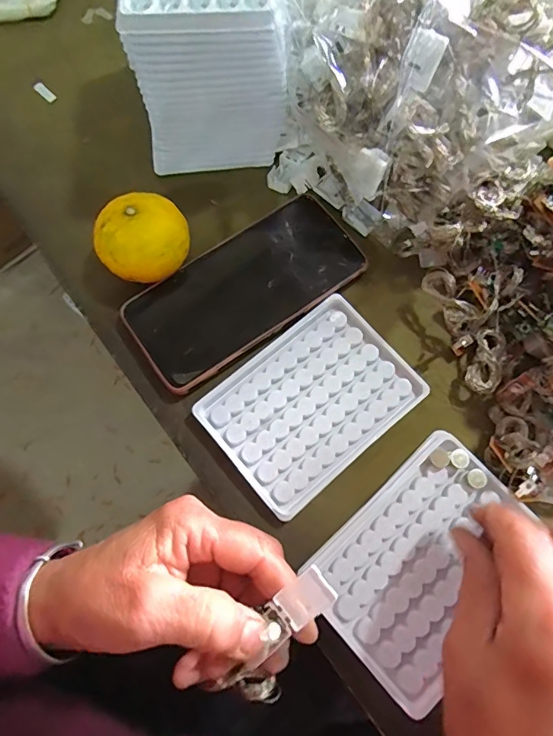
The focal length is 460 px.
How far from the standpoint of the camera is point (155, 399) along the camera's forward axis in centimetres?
31.6

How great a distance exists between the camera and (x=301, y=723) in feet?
1.115

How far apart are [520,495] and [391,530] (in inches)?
3.07

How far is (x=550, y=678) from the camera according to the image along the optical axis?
0.157m

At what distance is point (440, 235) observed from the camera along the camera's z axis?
0.306 m

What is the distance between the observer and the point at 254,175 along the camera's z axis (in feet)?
1.194

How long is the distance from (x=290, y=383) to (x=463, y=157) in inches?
7.14

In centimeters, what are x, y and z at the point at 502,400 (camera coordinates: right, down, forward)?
(14.7, 2.1, 30.1)

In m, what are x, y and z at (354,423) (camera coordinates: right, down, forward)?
(0.051, 0.037, 0.305)

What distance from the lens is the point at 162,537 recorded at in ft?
0.760

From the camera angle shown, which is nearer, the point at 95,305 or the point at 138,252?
the point at 138,252

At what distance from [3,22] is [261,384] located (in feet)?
1.330

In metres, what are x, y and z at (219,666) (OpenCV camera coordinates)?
(-0.028, 0.149, 0.230)

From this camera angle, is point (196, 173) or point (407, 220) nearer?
point (407, 220)

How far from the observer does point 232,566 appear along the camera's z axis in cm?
23.5

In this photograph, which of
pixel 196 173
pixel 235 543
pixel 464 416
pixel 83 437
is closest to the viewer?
pixel 235 543

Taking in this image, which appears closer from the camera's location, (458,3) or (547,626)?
(547,626)

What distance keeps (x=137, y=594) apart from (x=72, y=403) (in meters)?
0.999

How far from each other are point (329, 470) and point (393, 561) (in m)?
0.064

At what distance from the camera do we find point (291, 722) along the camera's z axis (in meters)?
0.339

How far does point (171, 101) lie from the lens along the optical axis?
304mm

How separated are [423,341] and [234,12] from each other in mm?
228

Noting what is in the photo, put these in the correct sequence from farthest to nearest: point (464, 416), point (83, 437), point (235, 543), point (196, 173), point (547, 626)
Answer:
point (83, 437), point (196, 173), point (464, 416), point (235, 543), point (547, 626)
